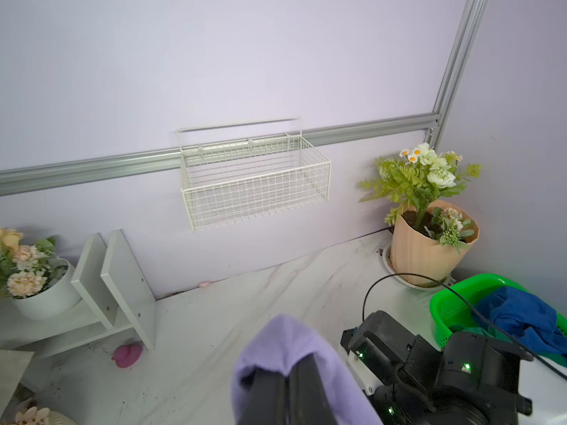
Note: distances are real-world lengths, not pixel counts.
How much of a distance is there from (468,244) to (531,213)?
0.17m

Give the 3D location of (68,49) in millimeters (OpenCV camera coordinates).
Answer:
(-345, -246, 393)

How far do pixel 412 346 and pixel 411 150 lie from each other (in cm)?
44.7

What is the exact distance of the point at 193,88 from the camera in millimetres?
472

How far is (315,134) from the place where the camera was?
0.60 m

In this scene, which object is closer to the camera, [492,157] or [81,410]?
[81,410]

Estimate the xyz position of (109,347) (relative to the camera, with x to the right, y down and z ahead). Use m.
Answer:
(-0.413, 0.301, 0.587)

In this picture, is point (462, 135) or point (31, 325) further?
point (462, 135)

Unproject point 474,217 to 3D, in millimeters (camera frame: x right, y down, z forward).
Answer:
(558, 13, 679)

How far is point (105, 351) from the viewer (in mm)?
580

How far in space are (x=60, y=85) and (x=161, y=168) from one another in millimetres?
192

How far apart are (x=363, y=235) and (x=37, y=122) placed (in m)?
0.86

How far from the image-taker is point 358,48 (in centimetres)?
53.9

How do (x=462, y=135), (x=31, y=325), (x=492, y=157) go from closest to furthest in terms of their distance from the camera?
(x=31, y=325), (x=492, y=157), (x=462, y=135)

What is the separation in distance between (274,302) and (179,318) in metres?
0.25

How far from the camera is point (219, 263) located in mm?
691

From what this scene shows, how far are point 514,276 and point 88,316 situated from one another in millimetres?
998

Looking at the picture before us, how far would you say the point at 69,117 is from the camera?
43.5 centimetres

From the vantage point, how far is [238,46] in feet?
1.51

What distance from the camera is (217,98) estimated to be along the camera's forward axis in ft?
1.63

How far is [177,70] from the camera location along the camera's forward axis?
45.0cm

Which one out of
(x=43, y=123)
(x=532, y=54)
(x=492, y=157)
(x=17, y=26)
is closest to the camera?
(x=17, y=26)

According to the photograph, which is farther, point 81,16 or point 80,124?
point 80,124
